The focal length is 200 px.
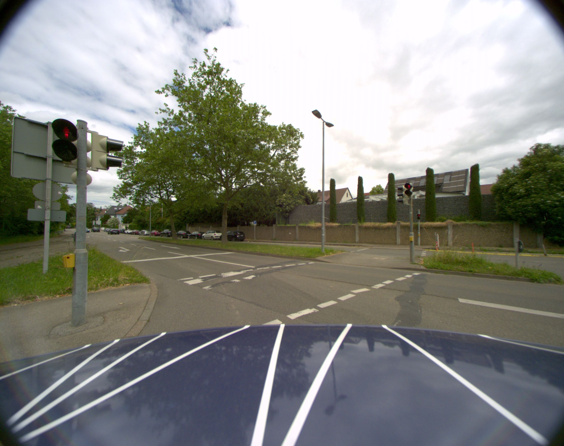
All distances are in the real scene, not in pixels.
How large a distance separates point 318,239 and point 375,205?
8.01m

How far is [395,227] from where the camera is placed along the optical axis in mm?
20086

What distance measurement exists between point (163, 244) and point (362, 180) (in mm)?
23946

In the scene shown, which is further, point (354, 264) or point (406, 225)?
point (406, 225)

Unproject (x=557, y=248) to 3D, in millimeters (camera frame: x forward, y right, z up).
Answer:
(14947, 20703, -1724)

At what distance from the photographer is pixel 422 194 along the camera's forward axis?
38569 millimetres

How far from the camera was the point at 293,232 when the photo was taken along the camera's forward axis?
27.6 meters

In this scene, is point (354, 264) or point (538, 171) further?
point (538, 171)

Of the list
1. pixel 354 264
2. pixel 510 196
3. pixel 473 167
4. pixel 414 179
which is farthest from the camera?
pixel 414 179

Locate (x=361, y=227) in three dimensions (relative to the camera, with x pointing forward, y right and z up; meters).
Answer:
(22.12, 8.75, -0.27)

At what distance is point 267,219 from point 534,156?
87.9 ft

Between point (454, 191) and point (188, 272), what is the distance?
46403 millimetres

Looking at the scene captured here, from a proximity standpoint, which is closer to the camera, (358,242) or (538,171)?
(538,171)

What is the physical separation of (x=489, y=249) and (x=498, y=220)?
536cm

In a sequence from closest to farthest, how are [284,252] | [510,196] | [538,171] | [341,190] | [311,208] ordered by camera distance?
[284,252]
[538,171]
[510,196]
[311,208]
[341,190]

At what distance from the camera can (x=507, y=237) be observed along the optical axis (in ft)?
53.3

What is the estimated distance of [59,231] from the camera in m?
48.7

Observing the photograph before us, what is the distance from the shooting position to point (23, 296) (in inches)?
167

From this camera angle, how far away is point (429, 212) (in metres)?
20.3

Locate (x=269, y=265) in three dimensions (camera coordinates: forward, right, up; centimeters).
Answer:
(927, -66, -187)

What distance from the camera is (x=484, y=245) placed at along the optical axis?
1699cm

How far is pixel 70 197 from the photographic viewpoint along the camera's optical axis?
289cm

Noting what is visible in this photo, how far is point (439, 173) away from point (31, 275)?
184 feet
